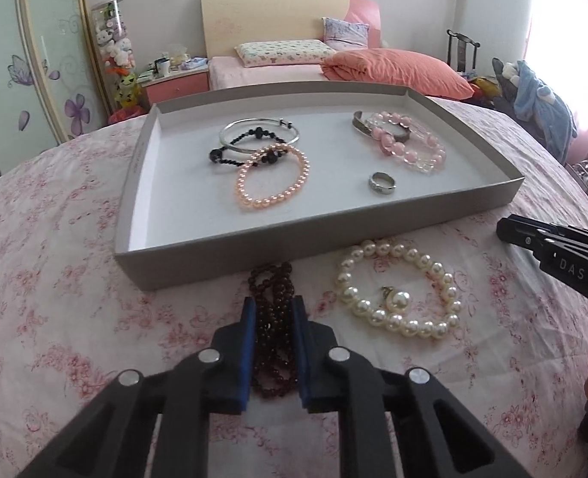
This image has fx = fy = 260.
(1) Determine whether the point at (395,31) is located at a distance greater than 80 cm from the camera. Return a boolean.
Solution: true
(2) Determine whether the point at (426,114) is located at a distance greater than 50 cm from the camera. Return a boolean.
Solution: false
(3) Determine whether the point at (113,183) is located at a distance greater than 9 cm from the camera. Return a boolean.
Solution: true
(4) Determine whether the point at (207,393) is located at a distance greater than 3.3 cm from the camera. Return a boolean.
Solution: true
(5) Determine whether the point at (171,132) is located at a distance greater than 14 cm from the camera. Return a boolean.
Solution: true
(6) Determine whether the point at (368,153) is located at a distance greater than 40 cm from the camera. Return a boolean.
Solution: false
